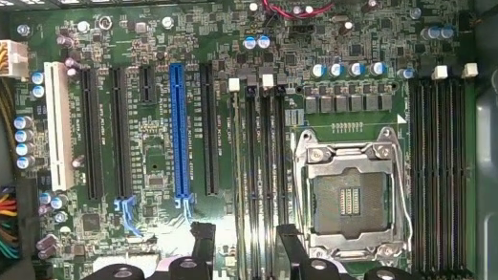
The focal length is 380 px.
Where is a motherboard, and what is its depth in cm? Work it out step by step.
Pixel: (241, 118)
Edge pixels: (40, 189), (474, 129)
Apparent span = sqrt((474 - 40)**2 + (189 - 129)**2) = 438 px
True span ~ 30.8 cm
Depth = focal length * true span / apparent span = 380 * 30.8 / 438 = 26.7 cm
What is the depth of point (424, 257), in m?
0.264
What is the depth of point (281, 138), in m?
0.262
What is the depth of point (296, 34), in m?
0.259
